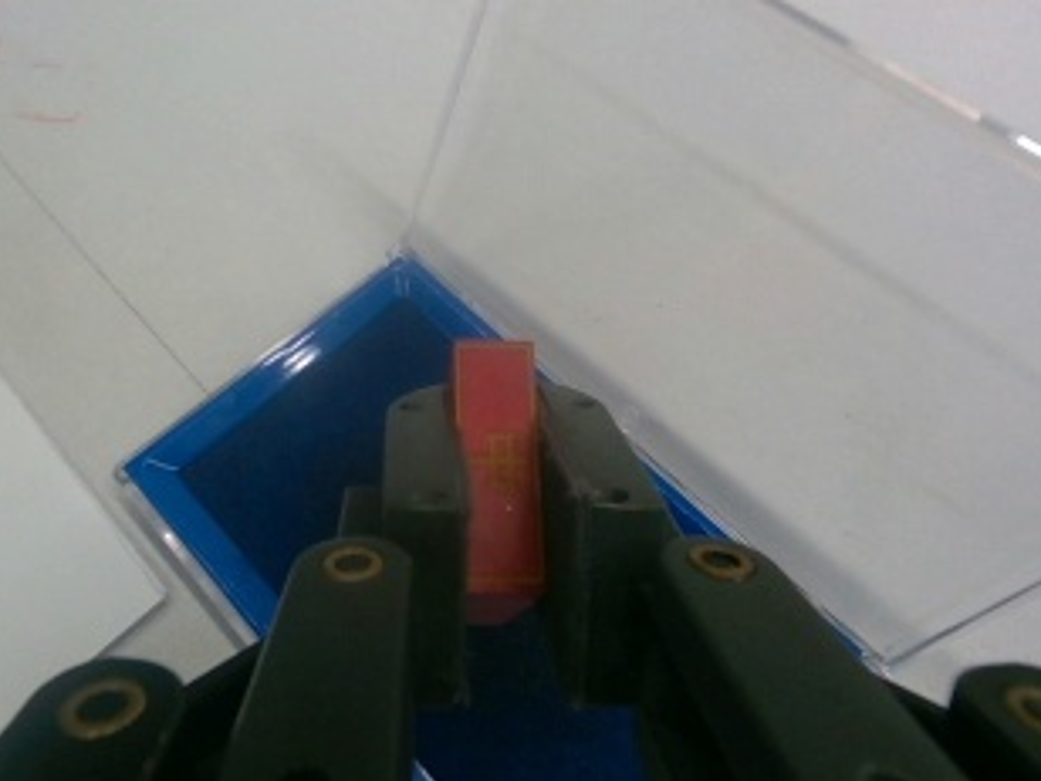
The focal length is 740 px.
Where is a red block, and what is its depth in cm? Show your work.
Location: (498, 427)
Opposite edges: (492, 341), (505, 622)
Apparent size = sqrt((505 - 492)**2 + (622 - 341)**2) = 281 px
Actual size ~ 3.9 cm
Depth = focal length * actual size / apparent size = 740 * 3.9 / 281 = 10.3 cm
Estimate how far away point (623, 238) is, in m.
0.201
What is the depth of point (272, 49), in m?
0.236
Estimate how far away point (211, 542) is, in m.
0.149
